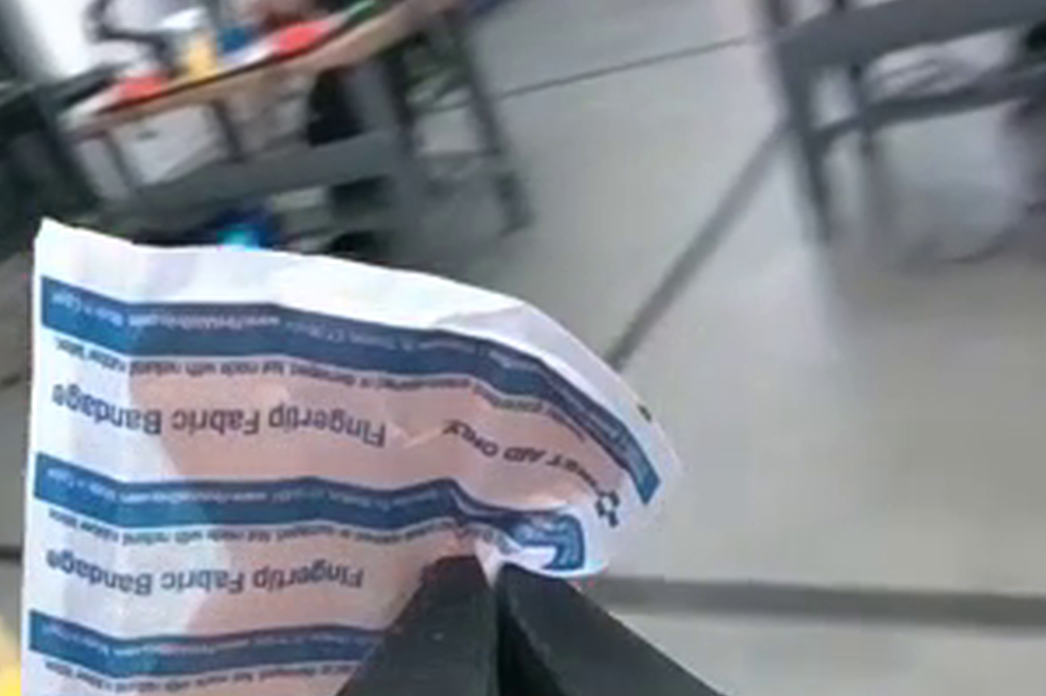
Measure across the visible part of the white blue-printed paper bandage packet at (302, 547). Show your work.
True size ≈ 5.5 cm
Opposite edges: (25, 537), (606, 558)
Size in pixels = √((606 − 25)² + (558 − 537)²) = 581 px
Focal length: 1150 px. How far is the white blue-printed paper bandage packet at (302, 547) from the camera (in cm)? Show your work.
Distance = focal length × true size / size in pixels = 1150 × 5.5 / 581 = 10.9 cm
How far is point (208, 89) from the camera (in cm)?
383.3
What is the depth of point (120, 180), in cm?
470.8
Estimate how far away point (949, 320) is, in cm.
260.5
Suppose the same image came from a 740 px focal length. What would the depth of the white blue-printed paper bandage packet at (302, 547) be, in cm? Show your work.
Distance = focal length × true size / size in pixels = 740 × 5.5 / 581 = 7.0 cm
